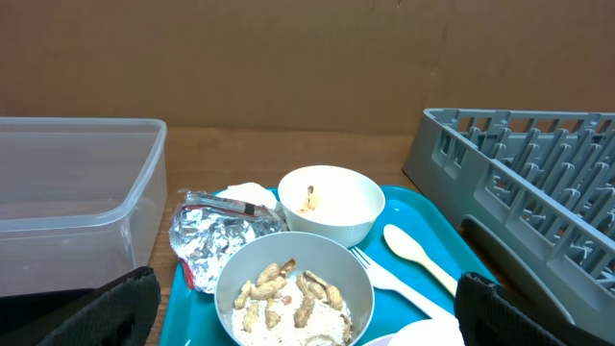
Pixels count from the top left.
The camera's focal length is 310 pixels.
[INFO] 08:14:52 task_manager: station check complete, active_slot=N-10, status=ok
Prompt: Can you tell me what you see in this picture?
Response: A blue tray on a wooden surface holds two bowls, crumpled foil, and a white spoon and fork, with a clear plastic container on the left and a grey slatted rack or basket on the right.

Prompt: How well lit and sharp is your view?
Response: The view is evenly lit and mostly sharp.

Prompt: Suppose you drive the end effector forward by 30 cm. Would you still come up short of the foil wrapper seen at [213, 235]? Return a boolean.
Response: false

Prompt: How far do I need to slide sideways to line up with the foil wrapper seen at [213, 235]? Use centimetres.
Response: left: 8.7 cm

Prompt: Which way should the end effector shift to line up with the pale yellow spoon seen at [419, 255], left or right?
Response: right

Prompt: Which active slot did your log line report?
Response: The log line reported active slot N-10.

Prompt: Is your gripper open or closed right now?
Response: It looks open.

